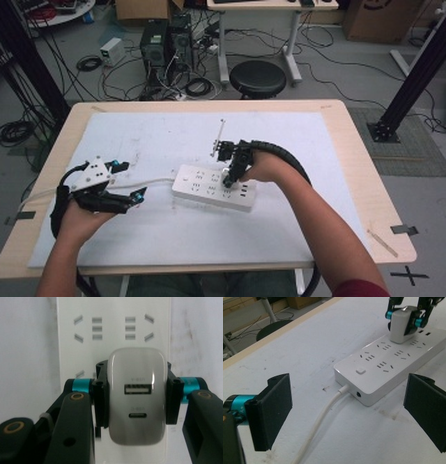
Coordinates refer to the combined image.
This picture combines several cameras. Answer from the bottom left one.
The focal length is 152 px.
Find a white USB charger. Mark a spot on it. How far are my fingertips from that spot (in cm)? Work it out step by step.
Where the fingertips would meet: at (131, 389), depth ≈ 11.2 cm
White USB charger: at (137, 399), depth ≈ 8.5 cm
Forward = object depth − fingertip depth = 8.5 − 11.2 = -2.7 cm
Right of the fingertips ≈ 0.1 cm
Down from the fingertips ≈ 0.4 cm
Straight-line distance = √(forward² + right² + down²) = √((-2.7)² + 0.1² + 0.4²) = 2.7 cm
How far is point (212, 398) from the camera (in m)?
0.068
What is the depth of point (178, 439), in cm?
15.3
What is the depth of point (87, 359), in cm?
11.7
